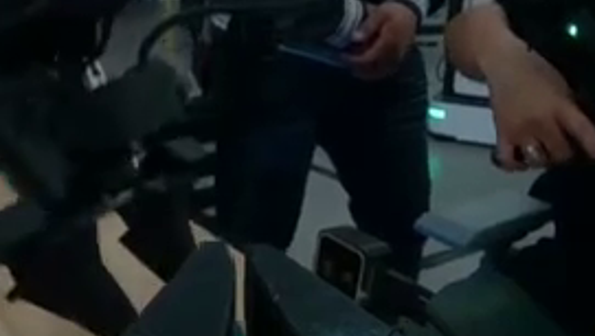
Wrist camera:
Say the depth of the point at 409,282. (in inches) No need to be exact. ~18 inches.
From where this photo was taken, how far away is the point at 55,238? (in inches) No need to be exact. ~13 inches.
Estimate the distance that separates the point at 409,282 and the point at 178,146. (in inches) No need to be exact. ~7 inches.
Let me know the depth of the point at 178,146. (in inches) No need to be exact. ~17 inches.
Please give distance of the point at 99,297 from the point at 53,95. (in inches) No need to be exact. ~4 inches.
For this image, determine the depth of the point at 53,95. (in inches) No need to be exact. ~14 inches.
Which is the more faraway one, the point at 332,321 or the point at 99,297? The point at 99,297.
